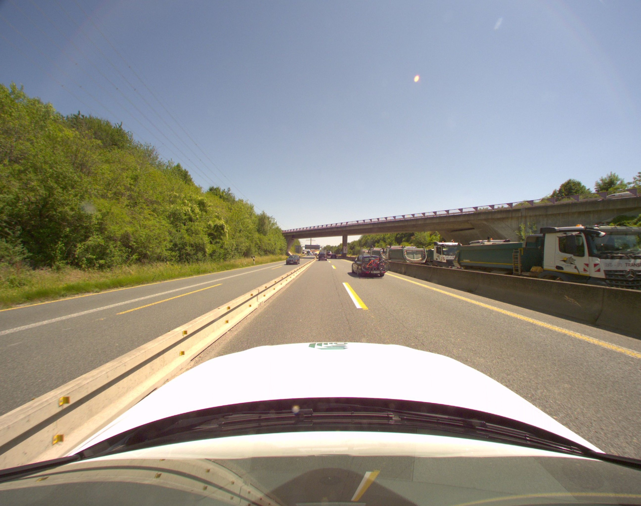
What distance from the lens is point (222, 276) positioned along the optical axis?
1657 centimetres

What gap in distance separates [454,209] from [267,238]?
3907cm

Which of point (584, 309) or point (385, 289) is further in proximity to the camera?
point (385, 289)

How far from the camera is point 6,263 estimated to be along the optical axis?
10367 millimetres

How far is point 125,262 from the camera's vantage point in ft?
54.4

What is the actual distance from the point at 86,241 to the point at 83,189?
2874 millimetres

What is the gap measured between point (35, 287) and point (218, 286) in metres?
6.83

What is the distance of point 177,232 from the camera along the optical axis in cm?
2166

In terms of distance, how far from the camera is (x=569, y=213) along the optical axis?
3225 cm

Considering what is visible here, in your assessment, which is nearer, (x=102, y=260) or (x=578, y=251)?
(x=578, y=251)

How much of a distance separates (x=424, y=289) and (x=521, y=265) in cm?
545

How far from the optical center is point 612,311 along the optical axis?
4.85 meters

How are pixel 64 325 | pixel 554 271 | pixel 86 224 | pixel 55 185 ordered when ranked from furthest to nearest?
pixel 86 224
pixel 55 185
pixel 554 271
pixel 64 325

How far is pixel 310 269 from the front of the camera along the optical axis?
2321 cm

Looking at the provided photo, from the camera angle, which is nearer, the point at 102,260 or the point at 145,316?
the point at 145,316

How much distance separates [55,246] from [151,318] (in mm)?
11288

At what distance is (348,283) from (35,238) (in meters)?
15.7

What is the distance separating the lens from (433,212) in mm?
46954

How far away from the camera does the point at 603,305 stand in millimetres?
5007

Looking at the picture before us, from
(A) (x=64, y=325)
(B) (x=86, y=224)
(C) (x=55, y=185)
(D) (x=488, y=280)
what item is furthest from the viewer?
(B) (x=86, y=224)

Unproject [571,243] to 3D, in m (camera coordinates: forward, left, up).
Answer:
(8.78, -9.03, 0.29)

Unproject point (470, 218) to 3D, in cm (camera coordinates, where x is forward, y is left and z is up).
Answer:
(4134, -2508, 558)

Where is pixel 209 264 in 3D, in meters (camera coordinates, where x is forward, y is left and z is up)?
(25.18, 12.12, -1.32)
